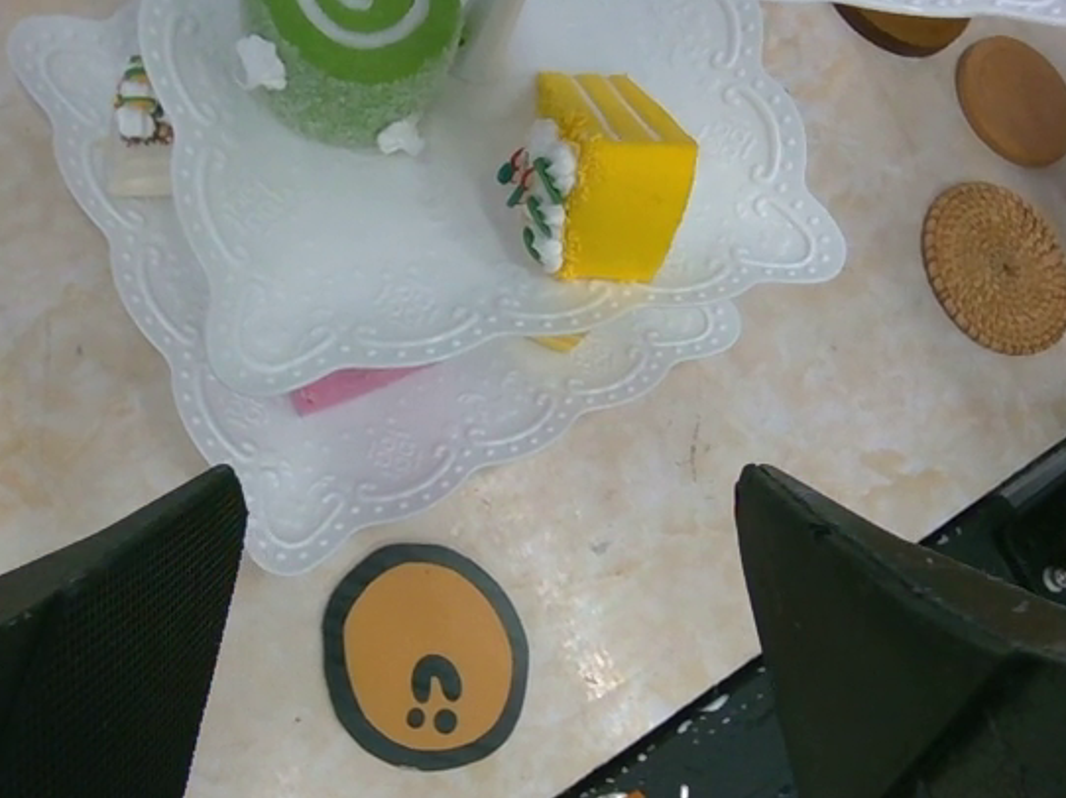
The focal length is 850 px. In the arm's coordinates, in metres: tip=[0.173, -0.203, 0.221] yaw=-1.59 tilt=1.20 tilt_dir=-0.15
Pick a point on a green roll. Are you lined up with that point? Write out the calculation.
Green roll: at (356, 14)
Spot straight below the gripper: (331, 579)
Gap right in the picture ≈ -0.023 m, ignoring height (the point only appears right of the landing spot because of the viewpoint)
Gap up in the picture ≈ 0.131 m
Picture right, in the arm's axes = (cos(yaw), sin(yaw)) = (cos(-1.59), sin(-1.59)) = (-0.019, -1.000)
Picture up, in the arm's axes = (-sin(yaw), cos(yaw)) = (1.000, -0.019)
Move = gap right × picture right + gap up × picture up = -0.023 × (-0.019, -1.000) + 0.131 × (1.000, -0.019) = (0.131, 0.021) m
Target = tip + move = (0.173, -0.203) + (0.131, 0.021) = (0.304, -0.182) m
Distance to move = √(0.131² + 0.021²) = 0.133 m
Lined up (within 0.02 m)? 0.133 ≥ 0.02, so no
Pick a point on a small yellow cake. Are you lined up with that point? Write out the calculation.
Small yellow cake: at (600, 175)
Spot straight below the gripper: (331, 579)
Gap right in the picture ≈ 0.040 m
Gap up in the picture ≈ 0.088 m
Picture right, in the arm's axes = (cos(yaw), sin(yaw)) = (cos(-1.59), sin(-1.59)) = (-0.019, -1.000)
Picture up, in the arm's axes = (-sin(yaw), cos(yaw)) = (1.000, -0.019)
Move = gap right × picture right + gap up × picture up = 0.040 × (-0.019, -1.000) + 0.088 × (1.000, -0.019) = (0.087, -0.042) m
Target = tip + move = (0.173, -0.203) + (0.087, -0.042) = (0.260, -0.245) m
Distance to move = √(0.087² + (-0.042)²) = 0.097 m
Lined up (within 0.02 m)? 0.097 ≥ 0.02, so no
